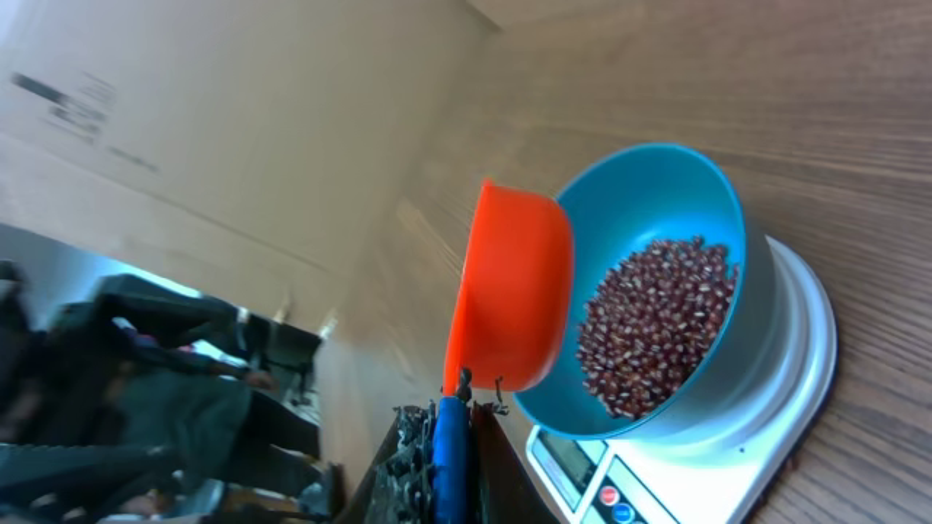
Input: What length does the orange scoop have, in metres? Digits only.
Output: 0.052
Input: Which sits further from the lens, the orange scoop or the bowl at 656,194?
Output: bowl
